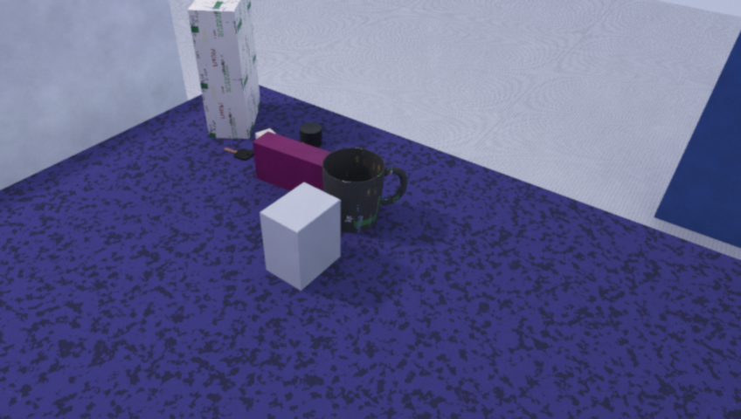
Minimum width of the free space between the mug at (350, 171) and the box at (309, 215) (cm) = 3.3 centimeters
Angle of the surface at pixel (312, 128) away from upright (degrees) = 89 degrees
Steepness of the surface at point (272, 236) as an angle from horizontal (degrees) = 90 degrees
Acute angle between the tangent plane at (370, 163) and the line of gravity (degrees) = 1 degree
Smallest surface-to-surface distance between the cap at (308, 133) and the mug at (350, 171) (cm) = 14.6 centimeters
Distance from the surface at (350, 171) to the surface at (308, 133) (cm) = 15.3 centimeters
